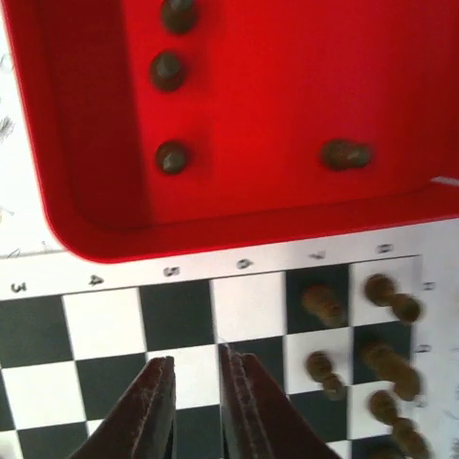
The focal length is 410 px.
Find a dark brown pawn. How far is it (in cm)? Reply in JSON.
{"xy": [319, 300], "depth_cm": 20.5}
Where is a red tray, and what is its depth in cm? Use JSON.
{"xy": [418, 76], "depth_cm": 19.1}
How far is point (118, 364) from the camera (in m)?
0.214
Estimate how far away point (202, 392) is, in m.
0.073
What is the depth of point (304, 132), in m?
0.192
